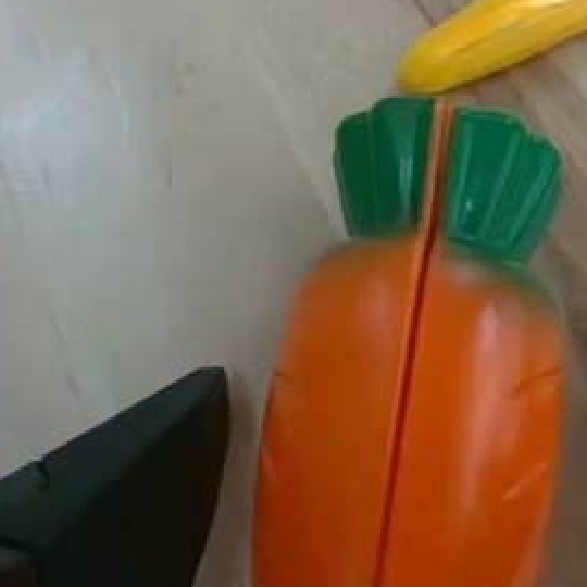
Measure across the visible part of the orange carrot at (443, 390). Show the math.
True size ≈ 3.4 cm
Edge pixels: (272, 379), (561, 398)
Apparent size = √((561 - 272)² + (398 - 379)²) = 290 px
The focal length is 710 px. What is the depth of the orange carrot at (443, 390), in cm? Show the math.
Distance from the camera = focal length · true size / apparent size = 710 · 3.4 / 290 = 8.3 cm
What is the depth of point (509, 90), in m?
0.133
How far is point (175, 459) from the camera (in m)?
0.084
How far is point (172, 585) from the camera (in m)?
0.085
